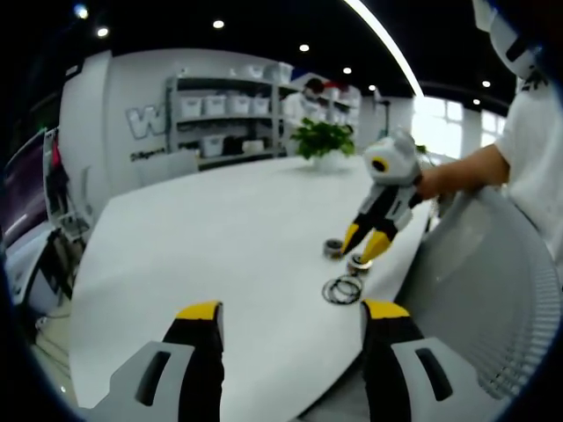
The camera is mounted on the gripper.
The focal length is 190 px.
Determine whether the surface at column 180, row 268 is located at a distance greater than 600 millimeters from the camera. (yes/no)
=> No
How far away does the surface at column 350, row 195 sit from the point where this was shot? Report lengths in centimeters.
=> Its depth is about 63.1 centimeters.
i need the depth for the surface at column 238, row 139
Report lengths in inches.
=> The camera is 92.5 inches from the surface at column 238, row 139.
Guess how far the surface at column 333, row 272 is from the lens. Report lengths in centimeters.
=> Its depth is about 29.1 centimeters.
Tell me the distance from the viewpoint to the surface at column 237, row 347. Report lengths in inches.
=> Depth: 6.7 inches.
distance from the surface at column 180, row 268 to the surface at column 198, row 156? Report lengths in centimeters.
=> 211.2 centimeters
